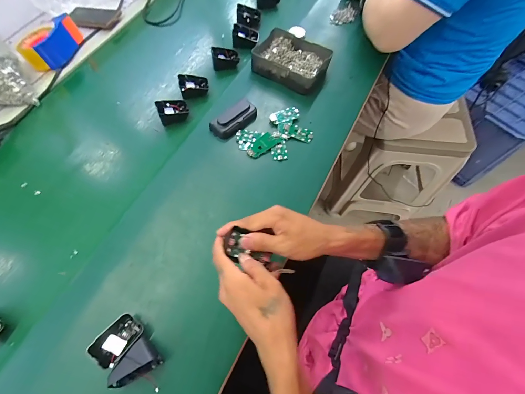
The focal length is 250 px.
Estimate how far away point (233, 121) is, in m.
0.523
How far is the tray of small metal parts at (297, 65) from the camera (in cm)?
58.7
